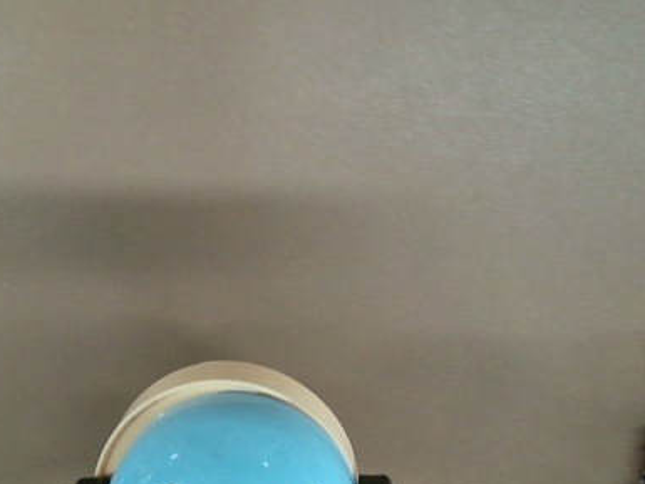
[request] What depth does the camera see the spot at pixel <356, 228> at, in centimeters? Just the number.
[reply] 24.0
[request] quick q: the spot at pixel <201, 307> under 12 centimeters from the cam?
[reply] no
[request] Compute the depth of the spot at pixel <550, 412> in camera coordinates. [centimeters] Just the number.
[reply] 24.8
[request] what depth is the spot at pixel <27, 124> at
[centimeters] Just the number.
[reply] 23.7
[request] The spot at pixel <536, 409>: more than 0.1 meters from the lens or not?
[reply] yes
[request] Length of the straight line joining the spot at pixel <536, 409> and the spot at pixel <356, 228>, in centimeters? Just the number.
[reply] 9.7
